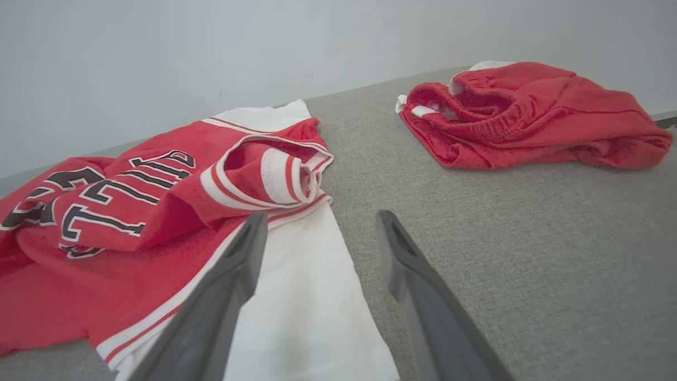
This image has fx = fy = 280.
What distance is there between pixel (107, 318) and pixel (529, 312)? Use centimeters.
Roughly 23.9cm.
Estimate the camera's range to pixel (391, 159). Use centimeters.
Roughly 24.4cm from the viewpoint.
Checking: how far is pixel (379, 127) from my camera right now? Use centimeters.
Depth: 29.5cm.
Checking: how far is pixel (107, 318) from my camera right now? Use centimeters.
I'd estimate 15.2cm.
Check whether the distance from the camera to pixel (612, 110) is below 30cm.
Yep.
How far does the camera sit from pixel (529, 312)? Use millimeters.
About 136mm.
